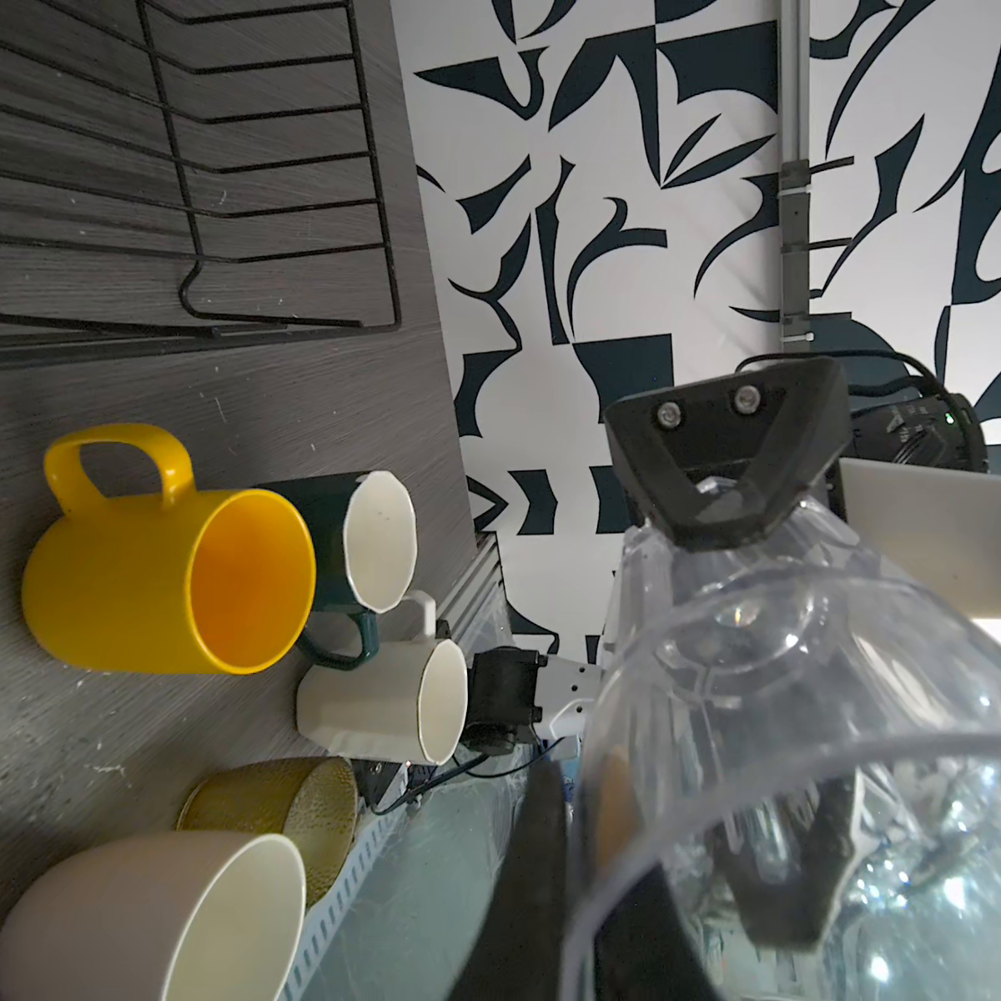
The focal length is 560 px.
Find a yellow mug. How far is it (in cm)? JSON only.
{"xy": [173, 581], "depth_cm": 23.0}
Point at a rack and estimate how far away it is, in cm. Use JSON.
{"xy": [1, 158], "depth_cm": 25.3}
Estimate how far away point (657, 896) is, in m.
0.065
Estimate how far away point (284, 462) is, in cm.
42.6
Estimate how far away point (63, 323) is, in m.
0.272
